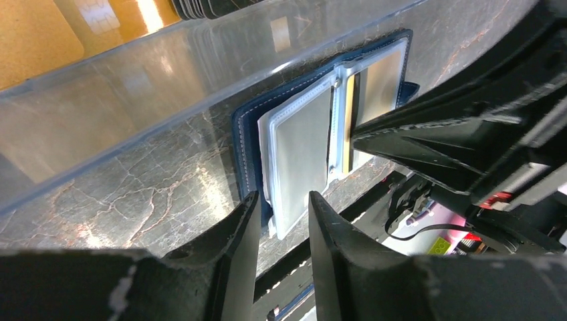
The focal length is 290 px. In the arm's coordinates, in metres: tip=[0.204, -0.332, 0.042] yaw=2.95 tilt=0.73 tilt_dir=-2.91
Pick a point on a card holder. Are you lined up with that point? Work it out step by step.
Card holder: pixel (305, 101)
Spot straight below the gripper: (248, 167)
Error right in the image ≈ 0.030 m
Error up in the image ≈ 0.037 m
Image right, in the arm's axes = (cos(yaw), sin(yaw)) = (cos(2.95), sin(2.95)) = (-0.982, 0.190)
Image up, in the arm's axes = (-sin(yaw), cos(yaw)) = (-0.190, -0.982)
Move = error right × image right + error up × image up = 0.030 × (-0.982, 0.190) + 0.037 × (-0.190, -0.982) = (-0.036, -0.031) m
Goal = tip + move = (0.204, -0.332) + (-0.036, -0.031) = (0.168, -0.363) m
Distance to move = √((-0.036)² + (-0.031)²) = 0.048 m
Lined up (within 0.02 m)? 0.048 ≥ 0.02, so no
